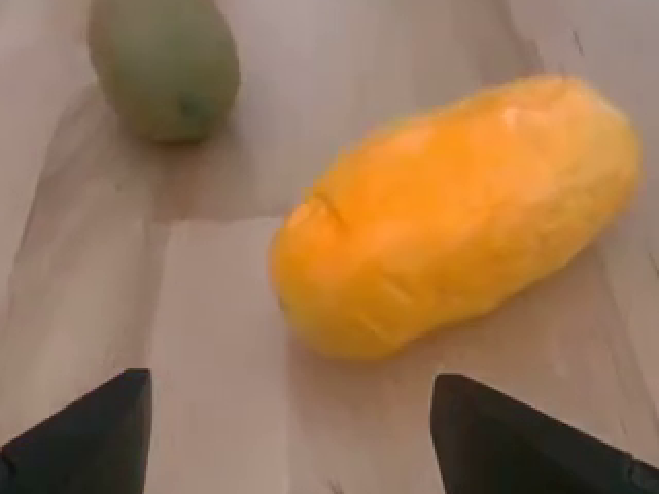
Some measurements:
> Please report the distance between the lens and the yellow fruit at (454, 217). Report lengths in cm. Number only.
15.8
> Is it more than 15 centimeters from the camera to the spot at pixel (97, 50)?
yes
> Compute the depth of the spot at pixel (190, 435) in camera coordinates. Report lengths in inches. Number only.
6.8
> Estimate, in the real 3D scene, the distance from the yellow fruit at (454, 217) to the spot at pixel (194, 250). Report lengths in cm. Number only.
9.1
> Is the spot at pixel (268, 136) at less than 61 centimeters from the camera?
yes
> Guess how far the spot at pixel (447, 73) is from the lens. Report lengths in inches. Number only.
10.6
